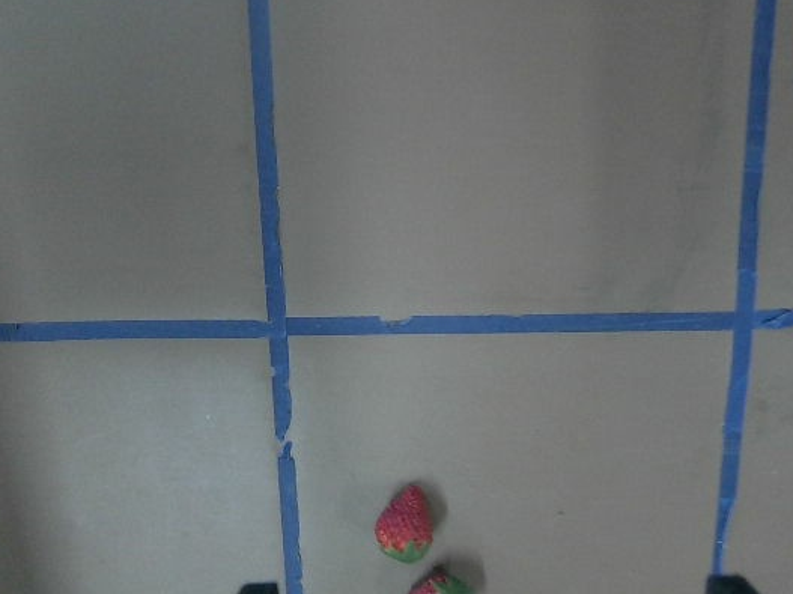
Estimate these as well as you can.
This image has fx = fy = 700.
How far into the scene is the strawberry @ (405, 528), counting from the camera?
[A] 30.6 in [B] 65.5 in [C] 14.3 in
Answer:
C
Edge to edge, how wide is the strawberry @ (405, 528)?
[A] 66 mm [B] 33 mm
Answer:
B
